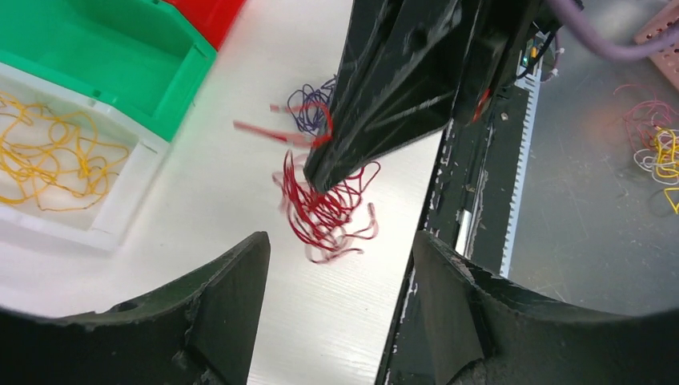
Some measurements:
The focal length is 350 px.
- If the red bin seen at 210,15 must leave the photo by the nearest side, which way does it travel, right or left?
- Left.
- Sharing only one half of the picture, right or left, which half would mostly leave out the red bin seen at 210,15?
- Right.
